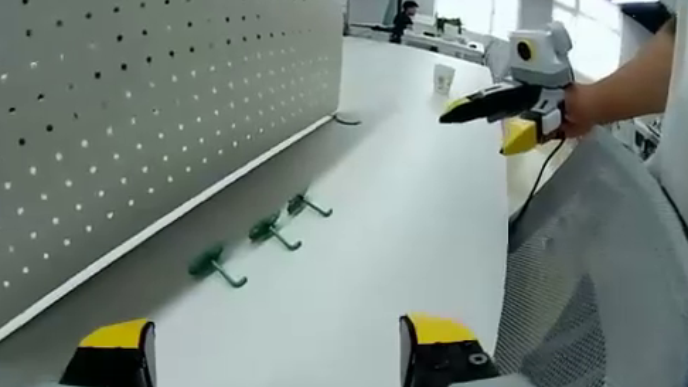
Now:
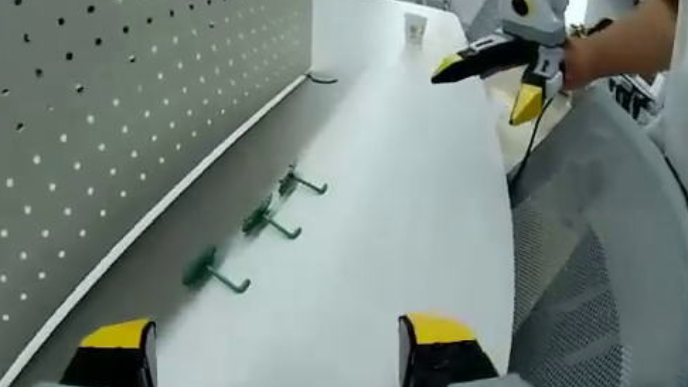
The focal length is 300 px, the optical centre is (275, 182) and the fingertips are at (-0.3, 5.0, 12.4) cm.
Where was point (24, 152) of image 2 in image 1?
[49, 148]
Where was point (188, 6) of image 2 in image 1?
[225, 41]
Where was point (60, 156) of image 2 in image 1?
[79, 158]
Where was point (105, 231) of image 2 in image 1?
[110, 232]
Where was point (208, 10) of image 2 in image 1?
[243, 46]
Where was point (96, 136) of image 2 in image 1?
[114, 147]
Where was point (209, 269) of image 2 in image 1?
[214, 263]
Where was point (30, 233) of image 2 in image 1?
[42, 217]
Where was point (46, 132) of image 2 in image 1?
[69, 135]
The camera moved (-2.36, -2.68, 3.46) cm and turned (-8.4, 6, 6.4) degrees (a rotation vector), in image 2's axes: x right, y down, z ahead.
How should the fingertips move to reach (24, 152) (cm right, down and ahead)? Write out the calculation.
Same point in image 1: (49, 148)
Lens distortion: too large to triangulate
Depth ≈ 14.5 cm
Right of the camera ≈ -16.5 cm
Down from the camera ≈ -2.0 cm
Offset = (right, down, depth) - fingertips = (-16.5, -2.0, 14.5) - (-0.3, 5.0, 12.4) = (-16.2, -7.0, 2.1) cm
Would closing now pinch that exact spot? no
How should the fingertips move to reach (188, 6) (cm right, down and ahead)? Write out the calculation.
Same point in image 1: (225, 41)
Lens distortion: too large to triangulate
Depth ≈ 23.3 cm
Right of the camera ≈ -7.9 cm
Down from the camera ≈ -16.2 cm
Offset = (right, down, depth) - fingertips = (-7.9, -16.2, 23.3) - (-0.3, 5.0, 12.4) = (-7.6, -21.2, 10.9) cm
Would closing now pinch that exact spot? no
